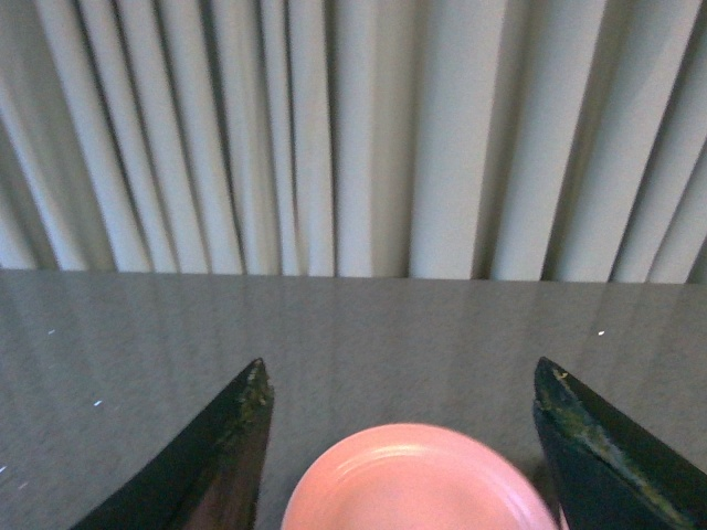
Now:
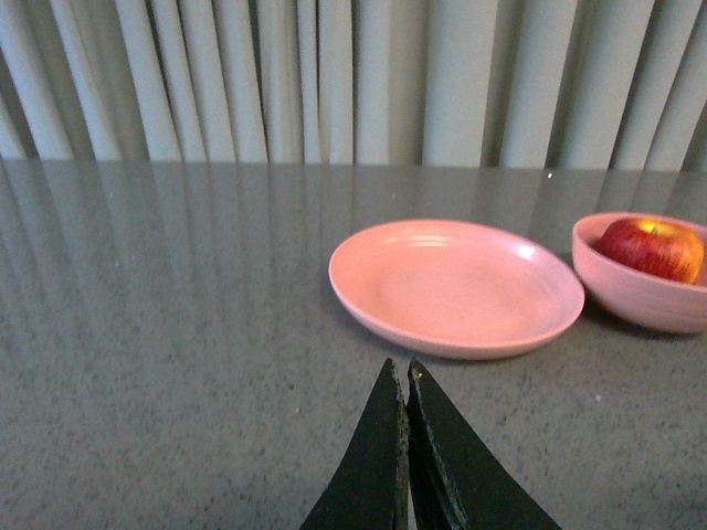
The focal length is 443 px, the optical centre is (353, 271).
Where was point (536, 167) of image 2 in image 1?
[531, 279]
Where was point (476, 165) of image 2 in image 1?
[467, 276]
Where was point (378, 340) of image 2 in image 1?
out of view
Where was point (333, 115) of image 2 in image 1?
[311, 225]
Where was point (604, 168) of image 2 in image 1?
[604, 280]
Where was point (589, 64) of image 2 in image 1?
[590, 176]
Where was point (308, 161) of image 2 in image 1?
[286, 272]
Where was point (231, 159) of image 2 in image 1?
[202, 269]
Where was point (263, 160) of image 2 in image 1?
[237, 271]
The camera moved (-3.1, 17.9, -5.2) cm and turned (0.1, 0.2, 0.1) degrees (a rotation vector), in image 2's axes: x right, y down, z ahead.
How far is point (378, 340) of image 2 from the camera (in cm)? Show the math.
Match in image 1: out of view, so can't triangulate
Depth by eye ≈ 30.7 cm
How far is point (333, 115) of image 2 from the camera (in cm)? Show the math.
Match in image 1: (311, 225)
Lens distortion: small
Without the rotation = (311, 225) rotated by (-0.1, -0.2, -0.1) degrees = (309, 226)
Shift in y = 226 - 115 = 111 px
Pixels from centre = 226 - 271 = -45 px
Depth = (focal length · move down - pixels from centre · move ahead) / shift = (443 · 17.9 - (-45) · (-5.2)) / 111 = (7929.7 - 234) / 111 = 7695.7 / 111 = 69.3 cm
